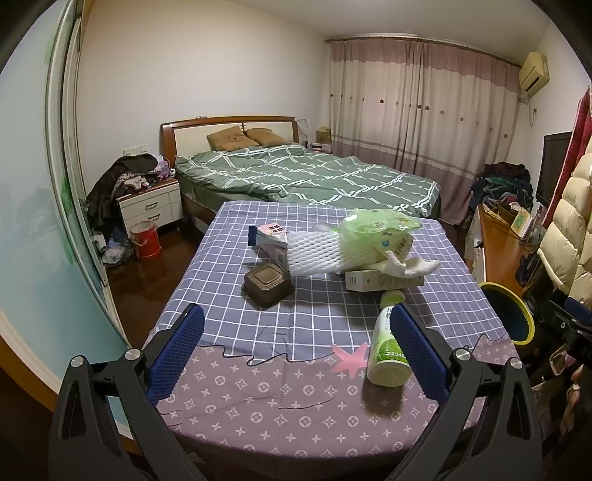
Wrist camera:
Input: pixel column 199, row 220 further from lens than pixel column 122, row 294
Output: Yes
Input: From this vantage point, how far off is pixel column 145, row 309?
Output: 3.9 ft
Input: Pixel column 381, row 397 — depth?
Output: 0.7 ft
Input: What's the 3D distance pixel column 122, row 294 to pixel column 450, row 212?
Output: 11.7 ft
Input: From the viewpoint of this shot, is pixel column 270, row 396 under 0.3 ft away?
Output: No
Input: how far away is pixel column 471, row 194 from the camera in this shot
Output: 7.1 ft
Input: Depth to pixel column 450, row 212, please.
Output: 8.1 ft
